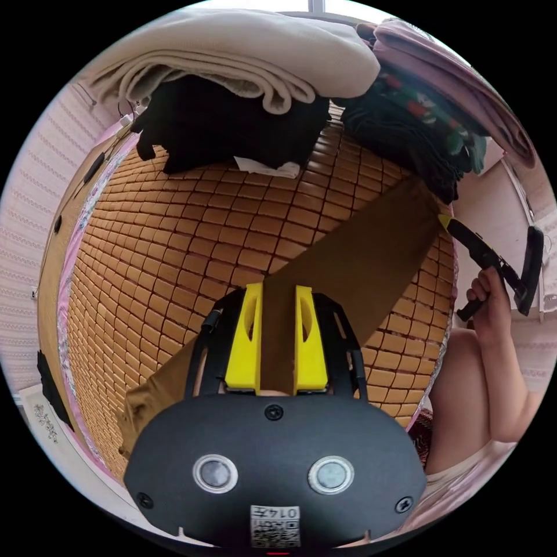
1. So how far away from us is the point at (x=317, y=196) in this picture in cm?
19.0 cm
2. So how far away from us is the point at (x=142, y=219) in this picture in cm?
20.5 cm
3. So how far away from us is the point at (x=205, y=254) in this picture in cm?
18.7 cm
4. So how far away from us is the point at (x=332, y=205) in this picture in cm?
18.8 cm
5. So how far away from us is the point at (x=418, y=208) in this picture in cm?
18.3 cm
